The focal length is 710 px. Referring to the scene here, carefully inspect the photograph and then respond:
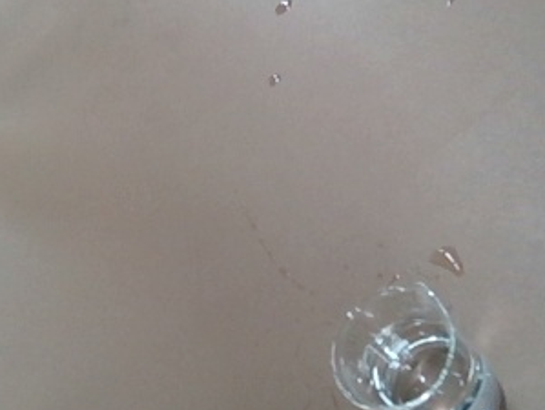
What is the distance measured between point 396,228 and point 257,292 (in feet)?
0.270

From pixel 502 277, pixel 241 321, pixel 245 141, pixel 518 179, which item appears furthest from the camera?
pixel 245 141

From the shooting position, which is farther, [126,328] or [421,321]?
[126,328]

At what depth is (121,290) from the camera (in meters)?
0.445

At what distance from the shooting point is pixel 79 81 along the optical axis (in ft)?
2.036

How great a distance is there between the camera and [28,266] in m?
0.513

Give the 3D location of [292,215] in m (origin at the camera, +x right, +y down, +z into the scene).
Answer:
(0.011, 0.006, 0.400)

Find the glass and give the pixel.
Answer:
[418, 370]

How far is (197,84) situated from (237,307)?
0.652 feet

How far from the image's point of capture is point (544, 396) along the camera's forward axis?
0.925ft

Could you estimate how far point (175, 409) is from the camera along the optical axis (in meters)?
0.372

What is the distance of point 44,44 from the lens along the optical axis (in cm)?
70.3

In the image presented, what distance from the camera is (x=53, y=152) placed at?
0.579 metres

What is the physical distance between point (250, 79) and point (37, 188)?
206 millimetres

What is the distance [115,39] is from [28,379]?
1.038 ft

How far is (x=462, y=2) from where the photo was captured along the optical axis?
41.5cm

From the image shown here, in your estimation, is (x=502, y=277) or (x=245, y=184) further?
(x=245, y=184)

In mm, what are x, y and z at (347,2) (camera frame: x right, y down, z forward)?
(50, -136, 473)
